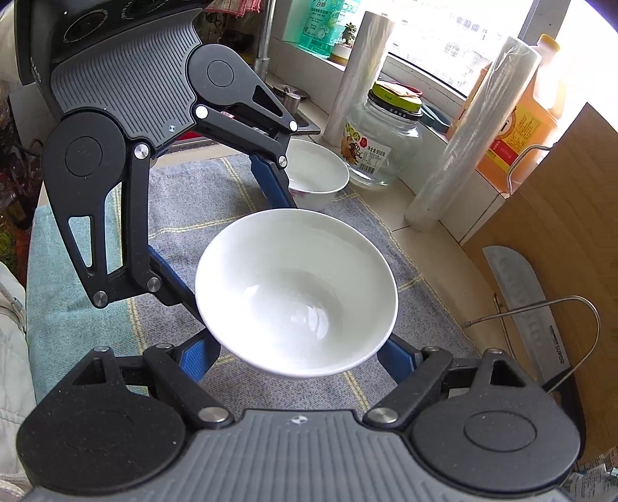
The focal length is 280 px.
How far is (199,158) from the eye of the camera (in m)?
0.37

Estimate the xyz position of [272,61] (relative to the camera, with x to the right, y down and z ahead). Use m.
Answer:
(-0.074, -0.569, 0.667)

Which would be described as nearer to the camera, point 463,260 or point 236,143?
point 236,143

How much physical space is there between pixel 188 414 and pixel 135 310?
206mm

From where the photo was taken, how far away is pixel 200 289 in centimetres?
13.2

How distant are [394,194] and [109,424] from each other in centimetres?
45.4

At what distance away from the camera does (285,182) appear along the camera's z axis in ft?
0.56

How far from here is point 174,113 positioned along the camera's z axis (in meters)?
0.12

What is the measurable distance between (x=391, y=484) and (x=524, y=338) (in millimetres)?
317

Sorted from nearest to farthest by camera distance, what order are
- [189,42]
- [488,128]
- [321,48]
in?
1. [189,42]
2. [488,128]
3. [321,48]

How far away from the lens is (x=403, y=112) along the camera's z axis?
323mm

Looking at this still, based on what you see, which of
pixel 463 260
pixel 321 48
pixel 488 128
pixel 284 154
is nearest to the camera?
pixel 284 154

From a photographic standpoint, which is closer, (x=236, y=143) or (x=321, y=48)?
(x=236, y=143)

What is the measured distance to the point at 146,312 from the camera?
0.743 ft

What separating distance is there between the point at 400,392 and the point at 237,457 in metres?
0.05

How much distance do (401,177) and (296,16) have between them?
21.01 inches

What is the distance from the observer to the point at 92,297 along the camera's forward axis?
0.337 ft

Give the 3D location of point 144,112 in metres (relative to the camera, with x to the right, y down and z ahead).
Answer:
(-0.072, -0.070, 0.106)

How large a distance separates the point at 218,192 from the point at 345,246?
0.22 meters

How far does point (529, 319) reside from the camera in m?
0.23

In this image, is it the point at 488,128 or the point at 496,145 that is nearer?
the point at 488,128

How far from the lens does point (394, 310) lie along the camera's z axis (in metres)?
0.14

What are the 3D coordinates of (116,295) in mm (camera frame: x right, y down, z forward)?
(-85, 15, 115)
